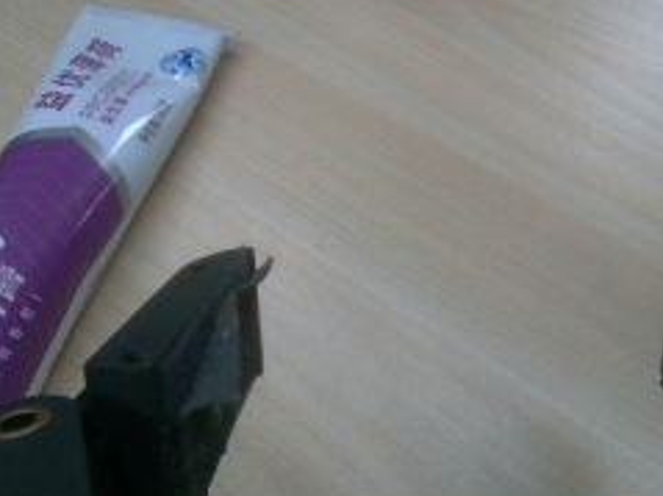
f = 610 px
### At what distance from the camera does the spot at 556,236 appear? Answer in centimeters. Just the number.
15.4

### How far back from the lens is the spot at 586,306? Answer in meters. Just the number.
0.143

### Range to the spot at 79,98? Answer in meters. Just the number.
0.164

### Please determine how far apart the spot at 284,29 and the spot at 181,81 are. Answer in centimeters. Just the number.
4.7

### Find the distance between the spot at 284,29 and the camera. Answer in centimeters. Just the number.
20.6

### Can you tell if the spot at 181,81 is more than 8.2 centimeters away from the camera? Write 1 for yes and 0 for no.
1

